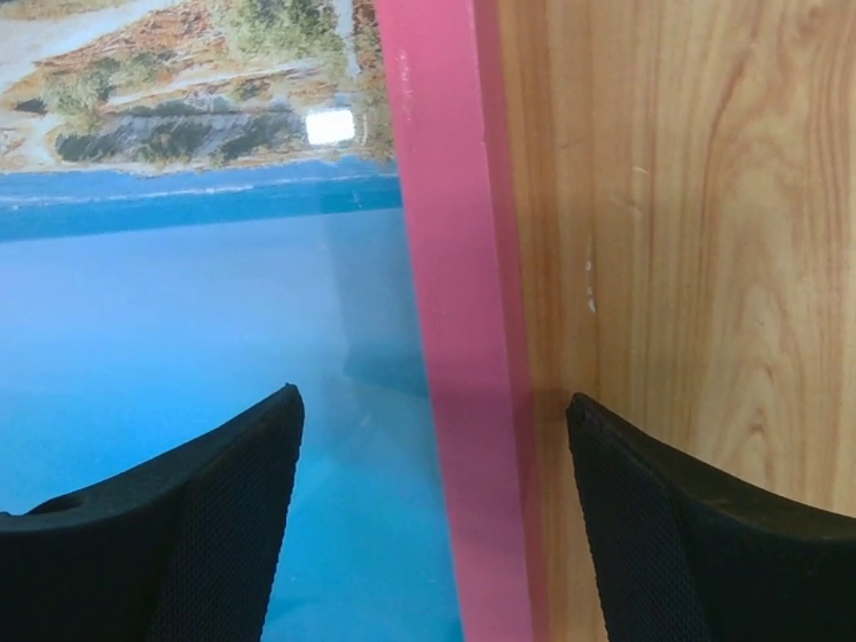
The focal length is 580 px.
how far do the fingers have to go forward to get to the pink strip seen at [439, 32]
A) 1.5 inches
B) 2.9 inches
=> A
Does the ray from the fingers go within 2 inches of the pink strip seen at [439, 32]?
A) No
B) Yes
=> A
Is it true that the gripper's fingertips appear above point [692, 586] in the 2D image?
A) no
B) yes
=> B
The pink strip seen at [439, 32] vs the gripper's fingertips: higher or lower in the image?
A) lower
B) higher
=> B
